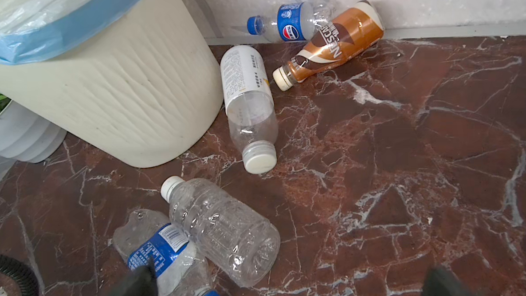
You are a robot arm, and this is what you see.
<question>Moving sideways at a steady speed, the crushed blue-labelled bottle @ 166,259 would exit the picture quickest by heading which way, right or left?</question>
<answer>left</answer>
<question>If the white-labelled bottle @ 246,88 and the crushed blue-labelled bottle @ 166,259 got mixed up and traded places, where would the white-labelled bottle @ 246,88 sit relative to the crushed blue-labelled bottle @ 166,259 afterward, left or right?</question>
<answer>left</answer>
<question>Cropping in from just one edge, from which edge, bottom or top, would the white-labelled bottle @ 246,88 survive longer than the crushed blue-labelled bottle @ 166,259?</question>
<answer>bottom</answer>
